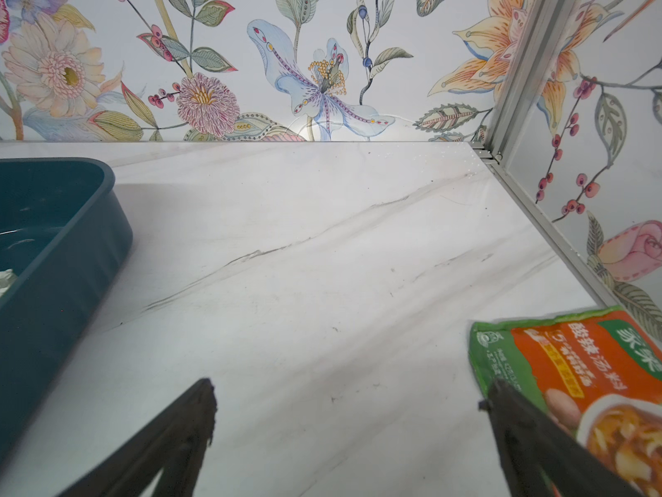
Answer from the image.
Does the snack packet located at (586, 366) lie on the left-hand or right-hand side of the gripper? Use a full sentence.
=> The snack packet located at (586, 366) is positioned to the gripper's right.
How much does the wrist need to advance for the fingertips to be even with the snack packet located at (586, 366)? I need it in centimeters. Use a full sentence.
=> Measured along the approach axis, the fingertips are short of the snack packet located at (586, 366) by 6.0 cm.
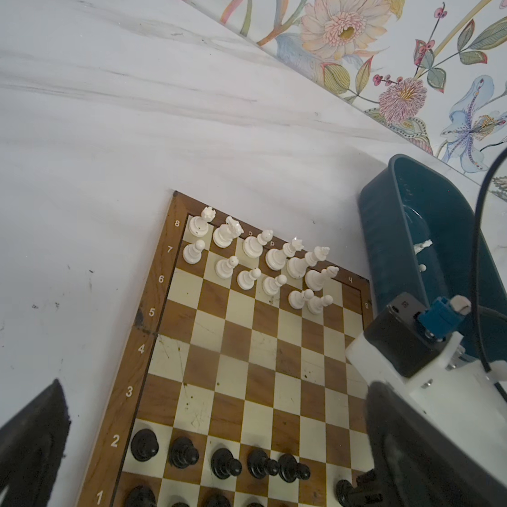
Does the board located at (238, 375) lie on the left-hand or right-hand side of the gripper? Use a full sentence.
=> The board located at (238, 375) is positioned to the gripper's right.
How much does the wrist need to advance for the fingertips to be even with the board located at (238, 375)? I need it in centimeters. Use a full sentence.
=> Measured along the approach axis, the fingertips are short of the board located at (238, 375) by 10.0 cm.
